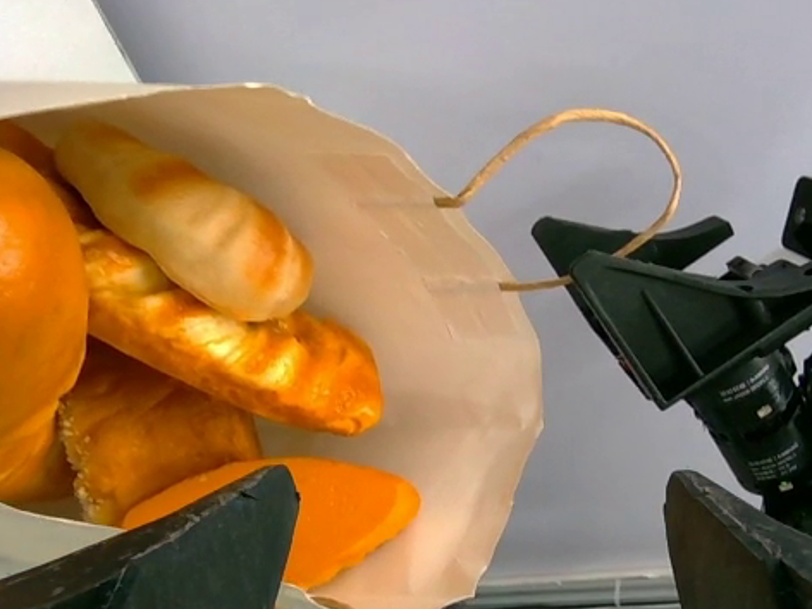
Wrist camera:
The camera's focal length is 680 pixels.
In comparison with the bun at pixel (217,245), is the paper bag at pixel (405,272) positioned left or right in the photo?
right
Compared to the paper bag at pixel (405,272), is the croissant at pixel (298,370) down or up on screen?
down
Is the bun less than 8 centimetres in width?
yes
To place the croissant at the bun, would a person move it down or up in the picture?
up
